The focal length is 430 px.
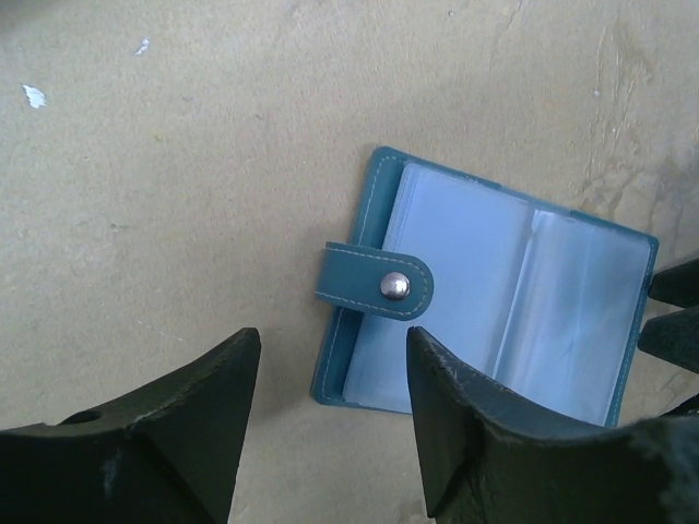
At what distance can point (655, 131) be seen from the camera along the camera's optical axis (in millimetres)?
207

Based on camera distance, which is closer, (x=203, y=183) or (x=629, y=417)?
(x=203, y=183)

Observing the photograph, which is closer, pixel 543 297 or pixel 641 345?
pixel 641 345

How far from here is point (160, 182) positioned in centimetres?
14.6

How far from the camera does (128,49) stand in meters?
0.139

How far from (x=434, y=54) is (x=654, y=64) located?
4.64 inches

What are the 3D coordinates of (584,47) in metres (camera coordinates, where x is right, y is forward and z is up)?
(0.104, 0.190, 0.099)

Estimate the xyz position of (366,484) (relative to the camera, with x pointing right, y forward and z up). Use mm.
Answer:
(5, 183, -95)

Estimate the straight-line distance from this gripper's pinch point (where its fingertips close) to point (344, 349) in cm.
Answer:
2.0

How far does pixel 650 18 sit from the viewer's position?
198 millimetres

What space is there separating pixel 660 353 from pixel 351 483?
13.3cm

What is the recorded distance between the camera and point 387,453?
0.606 ft

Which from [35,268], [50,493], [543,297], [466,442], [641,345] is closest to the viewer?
[50,493]

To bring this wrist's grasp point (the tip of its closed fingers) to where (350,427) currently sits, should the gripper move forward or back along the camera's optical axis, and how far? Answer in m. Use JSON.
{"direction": "forward", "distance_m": 0.030}

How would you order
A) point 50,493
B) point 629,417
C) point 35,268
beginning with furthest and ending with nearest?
point 629,417
point 35,268
point 50,493

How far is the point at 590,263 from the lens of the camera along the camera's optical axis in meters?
0.195

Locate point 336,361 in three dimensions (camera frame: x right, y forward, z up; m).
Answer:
(-0.007, 0.166, -0.038)

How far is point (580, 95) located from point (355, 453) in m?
0.189

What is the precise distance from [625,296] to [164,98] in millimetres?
215

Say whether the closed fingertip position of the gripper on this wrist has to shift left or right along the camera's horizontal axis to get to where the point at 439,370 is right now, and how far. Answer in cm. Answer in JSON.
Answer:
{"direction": "right", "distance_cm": 2.8}

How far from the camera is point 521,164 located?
0.187 meters

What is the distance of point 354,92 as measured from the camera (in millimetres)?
162

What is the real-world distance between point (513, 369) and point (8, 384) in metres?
0.194

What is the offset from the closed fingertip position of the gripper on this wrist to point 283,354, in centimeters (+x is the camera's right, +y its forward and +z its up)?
(-2.0, 1.7, -1.0)

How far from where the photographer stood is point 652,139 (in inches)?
8.16

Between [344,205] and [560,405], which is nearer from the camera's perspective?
[344,205]

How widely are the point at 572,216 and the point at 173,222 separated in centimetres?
16.9
